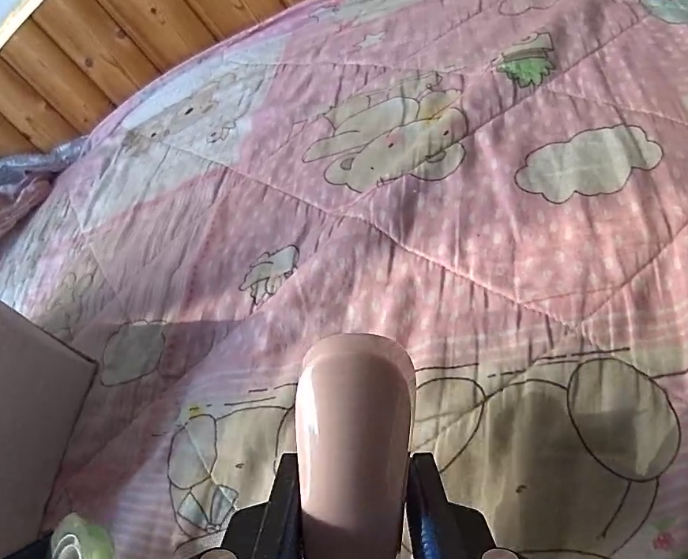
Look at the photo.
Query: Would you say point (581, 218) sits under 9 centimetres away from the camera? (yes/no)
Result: No
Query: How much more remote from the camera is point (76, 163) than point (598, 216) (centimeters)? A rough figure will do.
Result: 44 centimetres
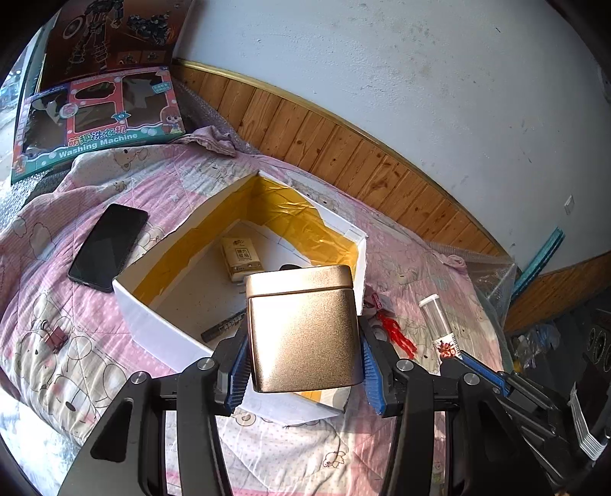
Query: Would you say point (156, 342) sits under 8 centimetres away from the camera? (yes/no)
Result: No
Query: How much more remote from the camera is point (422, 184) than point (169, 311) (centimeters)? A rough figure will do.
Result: 45 centimetres
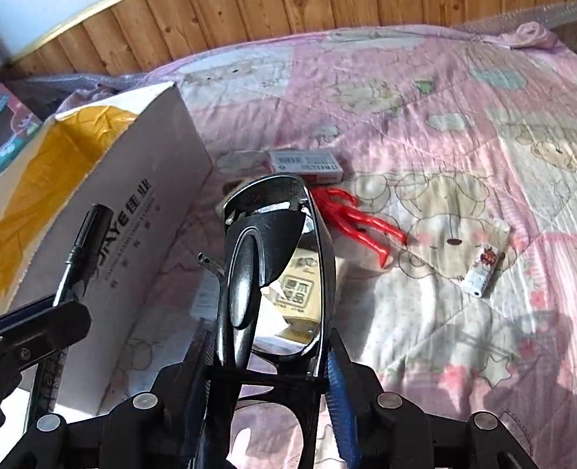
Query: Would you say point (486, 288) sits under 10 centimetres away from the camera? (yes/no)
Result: No
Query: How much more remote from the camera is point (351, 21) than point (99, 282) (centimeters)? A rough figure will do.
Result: 34 centimetres
